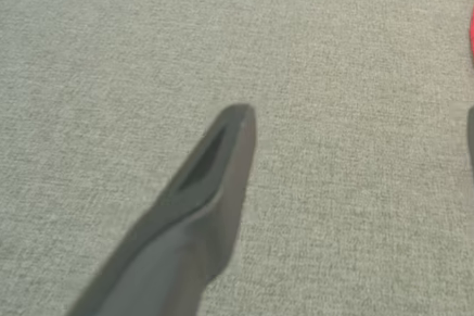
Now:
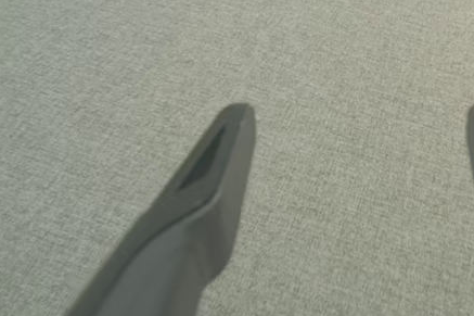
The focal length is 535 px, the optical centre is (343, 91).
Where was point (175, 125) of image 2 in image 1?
out of view
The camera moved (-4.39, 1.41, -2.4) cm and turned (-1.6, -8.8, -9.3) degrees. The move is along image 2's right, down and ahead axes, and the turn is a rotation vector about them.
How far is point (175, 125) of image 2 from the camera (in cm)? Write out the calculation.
In image 1: out of view, so can't triangulate
Estimated depth: about 23.1 cm
